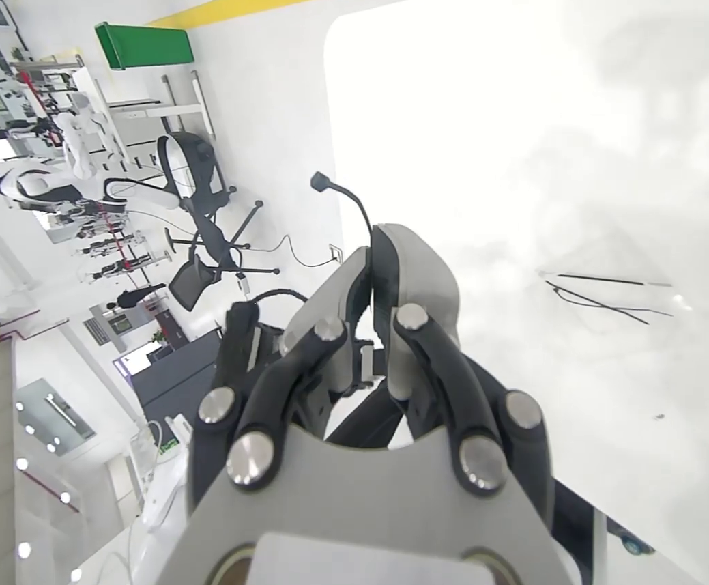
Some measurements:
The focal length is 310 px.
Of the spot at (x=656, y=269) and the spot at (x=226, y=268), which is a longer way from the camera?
The spot at (x=226, y=268).
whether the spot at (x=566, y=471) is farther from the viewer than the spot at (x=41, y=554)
No.
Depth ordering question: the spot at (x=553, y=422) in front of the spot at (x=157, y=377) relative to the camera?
Yes.
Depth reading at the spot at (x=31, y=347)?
Approx. 5.65 metres.
